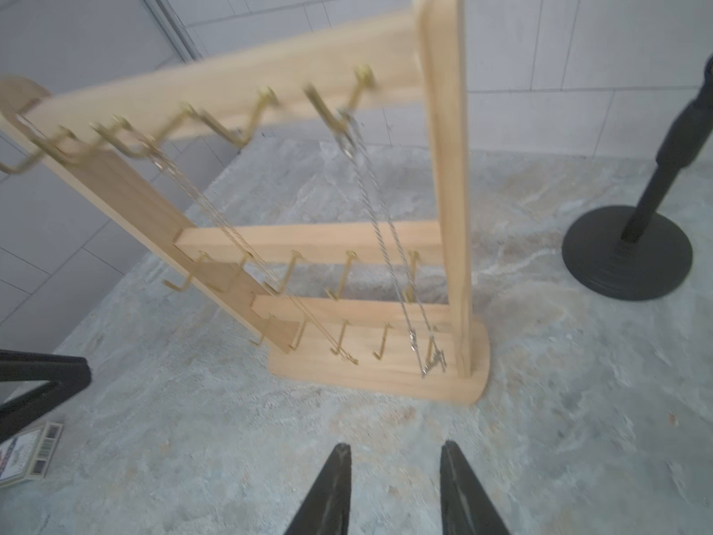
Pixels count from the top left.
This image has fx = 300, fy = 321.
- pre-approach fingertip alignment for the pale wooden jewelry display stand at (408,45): right 0.3cm and up 10.7cm
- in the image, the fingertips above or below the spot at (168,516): above
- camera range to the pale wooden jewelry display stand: 9.1cm
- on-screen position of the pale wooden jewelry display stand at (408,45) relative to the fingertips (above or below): above
